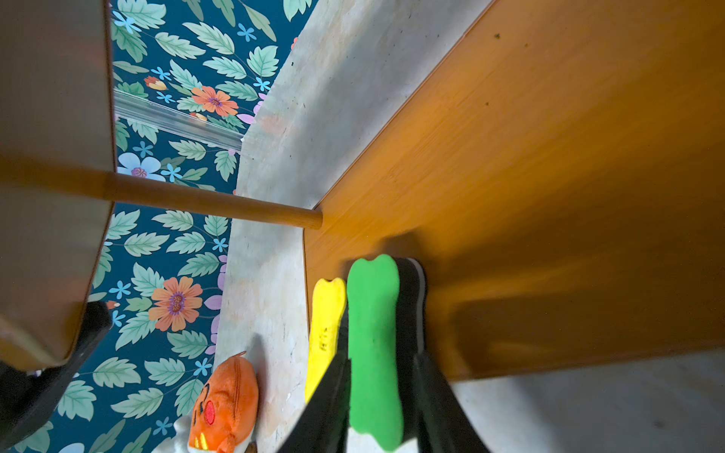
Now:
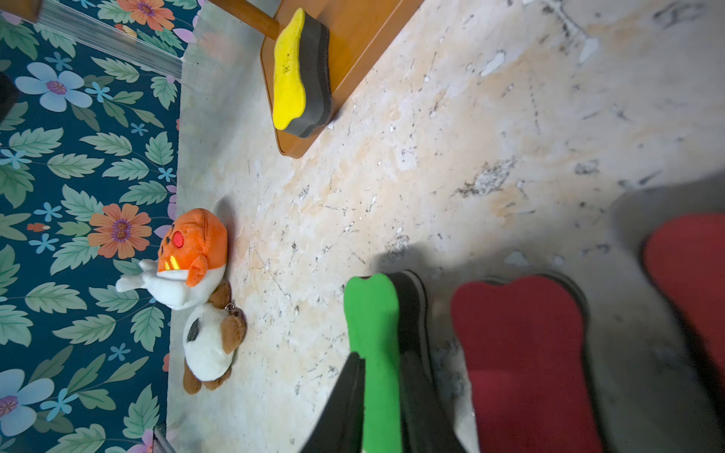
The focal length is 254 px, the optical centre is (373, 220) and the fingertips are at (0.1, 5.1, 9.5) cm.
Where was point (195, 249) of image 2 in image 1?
[223, 429]
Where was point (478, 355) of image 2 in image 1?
out of view
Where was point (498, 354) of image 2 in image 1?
out of view
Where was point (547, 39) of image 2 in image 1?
out of view
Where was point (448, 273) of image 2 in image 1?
out of view
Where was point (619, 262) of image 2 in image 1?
out of view
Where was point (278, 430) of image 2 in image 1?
out of view
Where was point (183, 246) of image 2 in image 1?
[214, 423]
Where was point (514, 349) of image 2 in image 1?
out of view
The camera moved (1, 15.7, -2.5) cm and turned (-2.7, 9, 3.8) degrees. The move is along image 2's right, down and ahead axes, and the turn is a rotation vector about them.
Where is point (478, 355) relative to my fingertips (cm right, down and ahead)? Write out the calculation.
In image 1: out of view, so can't triangulate
Estimated depth ≈ 8.4 cm
Right of the camera ≈ 3.5 cm
Down from the camera ≈ 4.2 cm
Offset = (right, down, depth) − fingertips = (3.5, 4.2, 8.4) − (0.1, 5.1, 9.5) = (3.4, -0.9, -1.1) cm
Between the fingers? maybe
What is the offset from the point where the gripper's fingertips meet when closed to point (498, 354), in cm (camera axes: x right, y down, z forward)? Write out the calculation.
In image 1: out of view, so can't triangulate
Estimated depth ≈ 8.1 cm
Right of the camera ≈ 4.0 cm
Down from the camera ≈ 4.0 cm
Offset = (right, down, depth) − fingertips = (4.0, 4.0, 8.1) − (0.1, 5.1, 9.5) = (3.9, -1.1, -1.4) cm
Between the fingers? maybe
